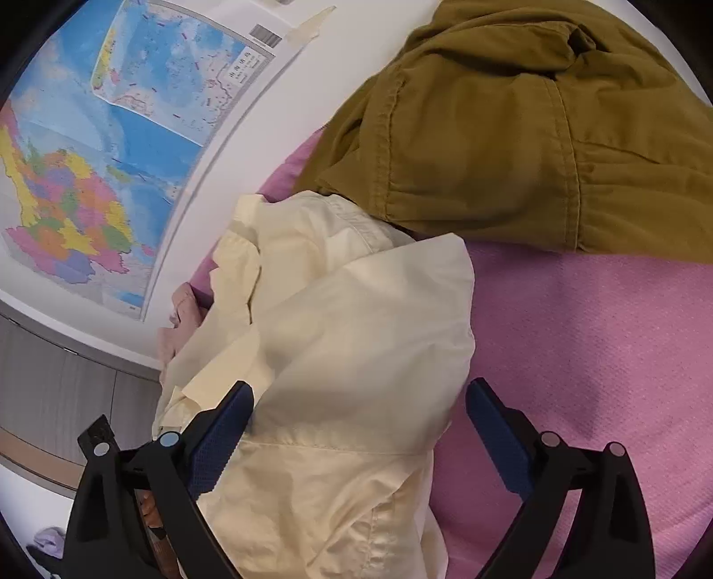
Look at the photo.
**Question:** what is distance of the olive-brown garment near column 513, row 133 to the camera
I need it in centimetres. Tell me briefly.
**Answer:** Depth: 10 cm.

**Question:** Which is further into the scene, pixel column 571, row 267 or pixel column 479, row 346? Tell me briefly.
**Answer:** Pixel column 479, row 346, I'd say.

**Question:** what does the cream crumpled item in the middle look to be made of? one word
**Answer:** Fabric

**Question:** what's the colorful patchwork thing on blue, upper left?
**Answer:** It's a map taped or stuck up on a white surface.

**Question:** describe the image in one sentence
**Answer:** A wide-angle view past two dark gripper fingers shows a cream garment and an olive-brown one lying on a pinkish-purple cloth surface, with a colorful map at upper left.

